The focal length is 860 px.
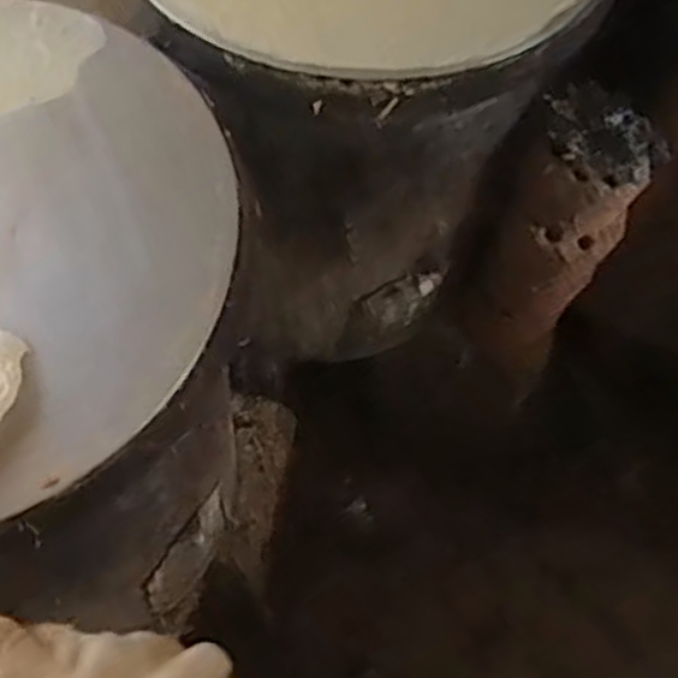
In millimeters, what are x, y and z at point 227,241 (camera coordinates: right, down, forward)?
(-67, -59, 505)

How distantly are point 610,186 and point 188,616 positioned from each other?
0.572 m

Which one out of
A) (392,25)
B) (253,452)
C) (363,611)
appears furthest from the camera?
(363,611)

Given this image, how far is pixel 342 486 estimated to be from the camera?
128.5 centimetres

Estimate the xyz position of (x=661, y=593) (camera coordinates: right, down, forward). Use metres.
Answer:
(0.443, 0.353, 1.326)

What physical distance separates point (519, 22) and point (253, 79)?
0.189m

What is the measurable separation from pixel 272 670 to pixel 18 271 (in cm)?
86.1

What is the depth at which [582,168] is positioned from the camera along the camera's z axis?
2.428 ft

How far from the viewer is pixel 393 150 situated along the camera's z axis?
25.05 inches

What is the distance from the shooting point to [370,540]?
126.8cm

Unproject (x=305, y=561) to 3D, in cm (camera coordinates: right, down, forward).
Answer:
(-5.4, 31.5, 125.7)

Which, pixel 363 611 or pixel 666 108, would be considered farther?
pixel 363 611

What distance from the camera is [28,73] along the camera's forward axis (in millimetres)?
542

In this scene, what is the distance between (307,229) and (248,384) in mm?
361

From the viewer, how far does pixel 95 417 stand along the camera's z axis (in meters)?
0.453

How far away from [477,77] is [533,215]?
22.7cm

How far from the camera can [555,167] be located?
747mm

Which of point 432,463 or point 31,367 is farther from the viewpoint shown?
point 432,463

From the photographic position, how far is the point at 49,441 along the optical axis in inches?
17.64

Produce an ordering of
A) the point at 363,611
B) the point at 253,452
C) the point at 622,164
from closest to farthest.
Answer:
the point at 622,164
the point at 253,452
the point at 363,611

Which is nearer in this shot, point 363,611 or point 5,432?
point 5,432

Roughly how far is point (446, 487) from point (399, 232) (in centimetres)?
59.9

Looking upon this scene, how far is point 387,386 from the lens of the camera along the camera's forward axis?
1283mm
